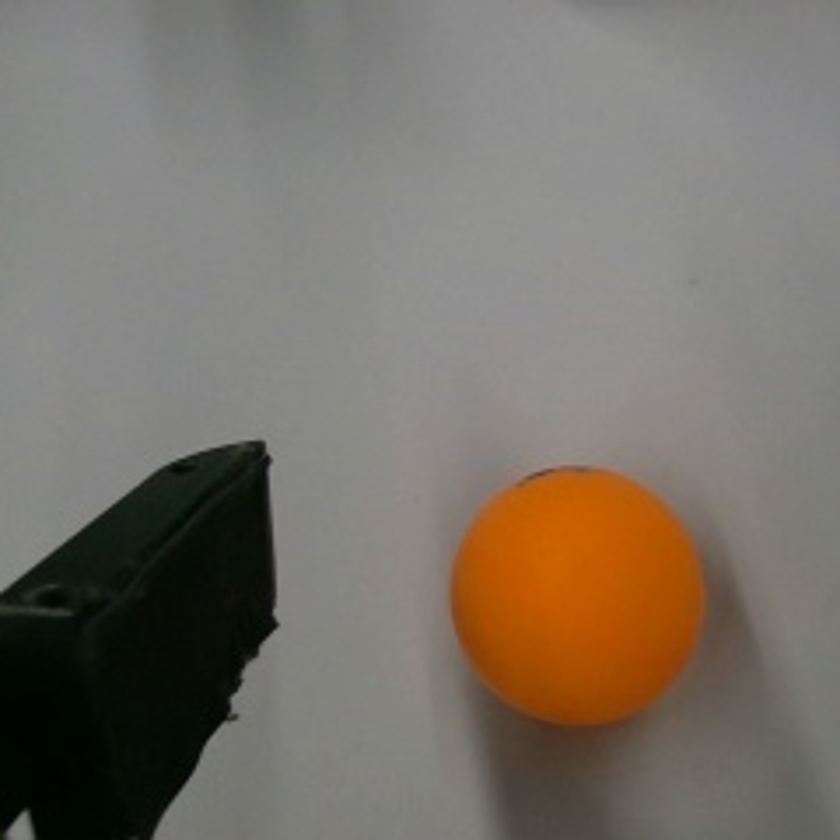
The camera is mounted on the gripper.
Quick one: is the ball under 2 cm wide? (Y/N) N
